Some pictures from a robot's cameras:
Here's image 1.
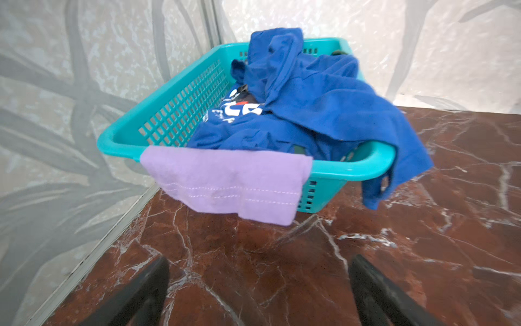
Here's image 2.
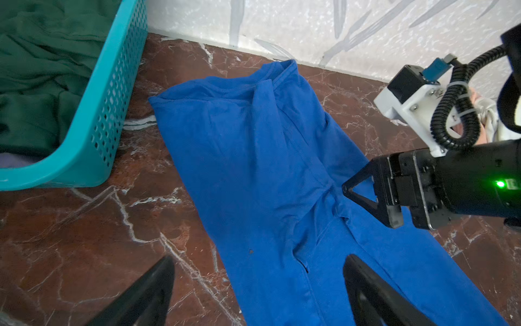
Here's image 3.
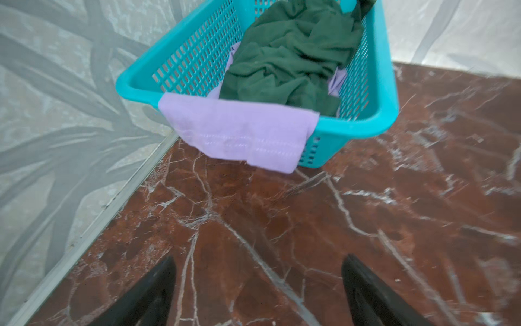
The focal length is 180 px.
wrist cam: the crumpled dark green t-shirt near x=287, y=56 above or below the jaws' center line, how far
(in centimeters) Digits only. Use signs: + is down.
-9.6
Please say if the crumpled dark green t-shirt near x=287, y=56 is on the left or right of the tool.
right
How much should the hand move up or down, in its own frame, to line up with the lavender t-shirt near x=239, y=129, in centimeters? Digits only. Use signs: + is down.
-4.5
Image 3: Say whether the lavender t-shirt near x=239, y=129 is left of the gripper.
yes
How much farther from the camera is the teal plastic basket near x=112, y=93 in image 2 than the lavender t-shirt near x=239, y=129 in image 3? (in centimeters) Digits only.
5.6
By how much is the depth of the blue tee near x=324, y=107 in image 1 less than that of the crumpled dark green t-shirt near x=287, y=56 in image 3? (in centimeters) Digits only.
6.5
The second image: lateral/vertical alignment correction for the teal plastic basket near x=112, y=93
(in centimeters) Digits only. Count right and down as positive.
[-15.7, -6.1]
